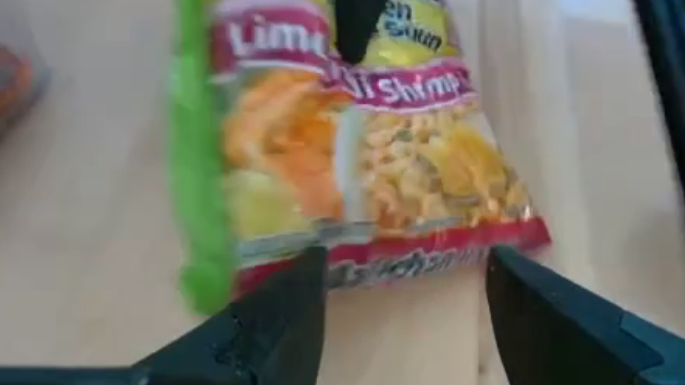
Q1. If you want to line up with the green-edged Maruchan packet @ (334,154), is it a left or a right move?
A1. left

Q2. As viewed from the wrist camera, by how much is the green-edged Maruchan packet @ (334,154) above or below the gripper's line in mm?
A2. up 15

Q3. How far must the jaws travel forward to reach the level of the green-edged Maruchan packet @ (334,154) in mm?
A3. 34

